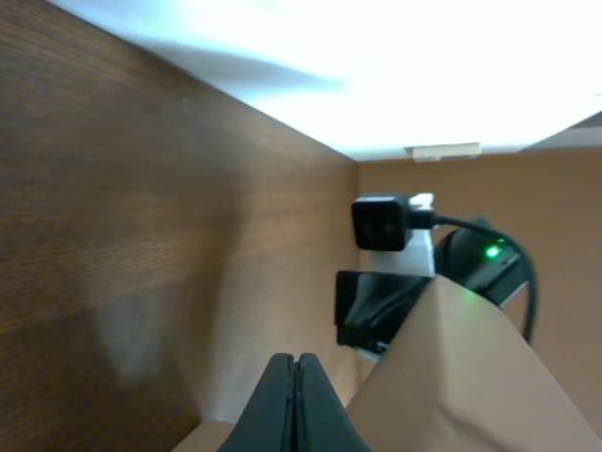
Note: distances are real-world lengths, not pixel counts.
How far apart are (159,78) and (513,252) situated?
312mm

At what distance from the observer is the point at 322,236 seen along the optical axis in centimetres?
67.4

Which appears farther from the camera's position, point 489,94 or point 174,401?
point 489,94

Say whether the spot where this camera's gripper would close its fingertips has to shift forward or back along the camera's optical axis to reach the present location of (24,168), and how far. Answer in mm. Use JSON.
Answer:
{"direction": "forward", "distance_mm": 82}

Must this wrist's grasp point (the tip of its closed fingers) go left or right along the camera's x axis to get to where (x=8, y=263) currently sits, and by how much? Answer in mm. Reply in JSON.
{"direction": "left", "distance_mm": 122}

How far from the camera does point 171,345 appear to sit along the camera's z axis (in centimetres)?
27.7

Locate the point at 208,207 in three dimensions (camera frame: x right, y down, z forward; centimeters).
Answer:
(-7.5, -1.5, 32.8)

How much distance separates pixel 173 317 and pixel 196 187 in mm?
98

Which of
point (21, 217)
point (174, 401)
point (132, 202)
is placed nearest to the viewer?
point (21, 217)

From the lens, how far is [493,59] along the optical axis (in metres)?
0.295

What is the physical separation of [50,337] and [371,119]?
42.5 cm

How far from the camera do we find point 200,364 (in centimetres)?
31.1

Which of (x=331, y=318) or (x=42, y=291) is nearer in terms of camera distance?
(x=42, y=291)

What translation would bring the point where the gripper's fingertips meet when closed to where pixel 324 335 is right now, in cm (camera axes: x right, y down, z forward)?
(4.0, 14.7, 57.9)

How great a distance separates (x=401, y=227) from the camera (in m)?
0.305

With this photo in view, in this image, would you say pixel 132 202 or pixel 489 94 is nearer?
pixel 132 202

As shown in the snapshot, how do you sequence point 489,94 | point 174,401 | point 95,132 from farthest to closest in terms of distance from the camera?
point 489,94, point 174,401, point 95,132

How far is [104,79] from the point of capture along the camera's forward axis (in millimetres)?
224

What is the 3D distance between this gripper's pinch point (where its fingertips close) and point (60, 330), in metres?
0.151

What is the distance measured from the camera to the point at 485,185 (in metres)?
0.860

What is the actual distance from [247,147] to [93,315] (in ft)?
0.767

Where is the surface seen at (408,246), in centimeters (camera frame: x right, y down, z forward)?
(8.2, 1.6, 31.5)

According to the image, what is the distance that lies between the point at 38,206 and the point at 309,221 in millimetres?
439

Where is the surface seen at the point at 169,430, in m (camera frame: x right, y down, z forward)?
(-0.089, 0.139, 0.274)

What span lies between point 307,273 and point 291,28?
400mm

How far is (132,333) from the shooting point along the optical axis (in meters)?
0.241

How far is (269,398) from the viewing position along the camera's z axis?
7.0 centimetres
